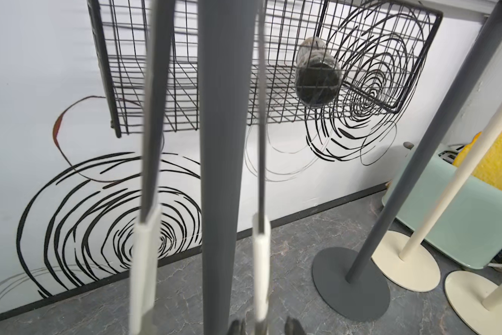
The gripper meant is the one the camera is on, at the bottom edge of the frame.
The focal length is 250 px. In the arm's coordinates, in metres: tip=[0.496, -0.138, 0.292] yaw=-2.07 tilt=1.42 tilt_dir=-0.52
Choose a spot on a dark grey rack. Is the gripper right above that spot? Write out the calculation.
Dark grey rack: pixel (225, 151)
Going straight down, the gripper lands: below the image
Gap right in the image ~ -0.022 m
Gap up in the image ~ 0.046 m
Image right, in the arm's axes = (cos(yaw), sin(yaw)) = (cos(-2.07), sin(-2.07)) = (-0.479, -0.878)
Image up, in the arm's axes = (-sin(yaw), cos(yaw)) = (0.878, -0.479)
Move = gap right * image right + gap up * image up = -0.022 * (-0.479, -0.878) + 0.046 * (0.878, -0.479) = (0.051, -0.003) m
Goal = tip + move = (0.496, -0.138) + (0.051, -0.003) = (0.547, -0.141) m
Length of the move = sqrt(0.051**2 + (-0.003)**2) = 0.051 m
Lined up (within 0.02 m)? 0.051 >= 0.02, so no
